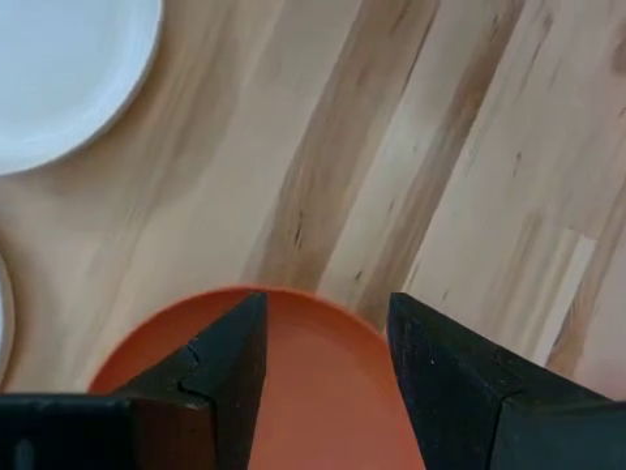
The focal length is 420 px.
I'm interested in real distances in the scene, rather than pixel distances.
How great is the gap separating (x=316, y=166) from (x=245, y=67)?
0.076 meters

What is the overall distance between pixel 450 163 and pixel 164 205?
17.1 cm

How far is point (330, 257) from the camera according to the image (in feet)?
0.808

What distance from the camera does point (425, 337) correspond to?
0.270ft

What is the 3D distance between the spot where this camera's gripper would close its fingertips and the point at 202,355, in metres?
0.047

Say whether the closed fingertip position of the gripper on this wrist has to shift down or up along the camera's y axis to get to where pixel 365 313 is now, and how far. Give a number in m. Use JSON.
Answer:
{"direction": "down", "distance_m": 0.025}

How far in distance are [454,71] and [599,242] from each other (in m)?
0.127

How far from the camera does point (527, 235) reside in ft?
0.797

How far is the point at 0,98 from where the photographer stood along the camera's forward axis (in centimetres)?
25.7

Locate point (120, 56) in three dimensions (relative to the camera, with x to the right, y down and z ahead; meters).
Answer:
(-0.119, -0.110, 0.254)

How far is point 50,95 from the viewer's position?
10.09 inches

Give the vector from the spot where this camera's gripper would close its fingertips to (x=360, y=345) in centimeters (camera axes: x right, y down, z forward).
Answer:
(2.0, 4.0, 12.0)

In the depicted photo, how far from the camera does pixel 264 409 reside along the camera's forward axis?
239mm

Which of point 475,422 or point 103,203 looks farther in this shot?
point 103,203

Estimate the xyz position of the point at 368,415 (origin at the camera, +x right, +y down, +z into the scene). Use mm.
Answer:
(31, 101, 236)

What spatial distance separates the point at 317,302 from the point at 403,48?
0.518 ft

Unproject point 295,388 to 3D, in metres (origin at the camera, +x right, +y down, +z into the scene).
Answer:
(-0.010, 0.087, 0.239)

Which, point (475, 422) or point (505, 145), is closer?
point (475, 422)

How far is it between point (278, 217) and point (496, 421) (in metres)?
0.197

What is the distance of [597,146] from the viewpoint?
24.5cm

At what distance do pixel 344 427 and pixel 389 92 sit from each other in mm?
195

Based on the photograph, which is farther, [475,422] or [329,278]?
[329,278]

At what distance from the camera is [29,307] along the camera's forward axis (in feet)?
0.822

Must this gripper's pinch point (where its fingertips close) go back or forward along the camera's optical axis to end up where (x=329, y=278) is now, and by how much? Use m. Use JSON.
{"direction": "forward", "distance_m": 0.136}

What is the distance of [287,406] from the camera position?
0.238 metres
